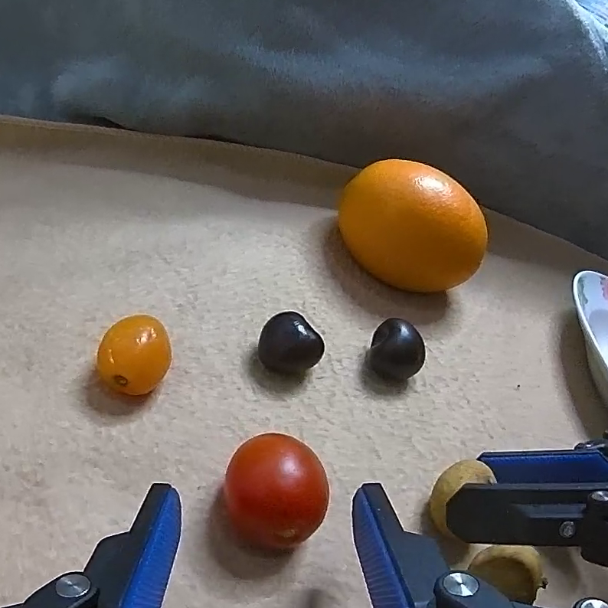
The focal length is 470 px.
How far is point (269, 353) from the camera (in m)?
0.172
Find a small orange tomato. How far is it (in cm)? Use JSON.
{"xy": [133, 351], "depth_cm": 14.4}
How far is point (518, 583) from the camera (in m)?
0.130
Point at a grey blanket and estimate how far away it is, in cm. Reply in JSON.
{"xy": [210, 1], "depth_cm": 17.8}
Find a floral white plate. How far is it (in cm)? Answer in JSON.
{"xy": [602, 299], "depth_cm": 27.4}
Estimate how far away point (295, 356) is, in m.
0.171
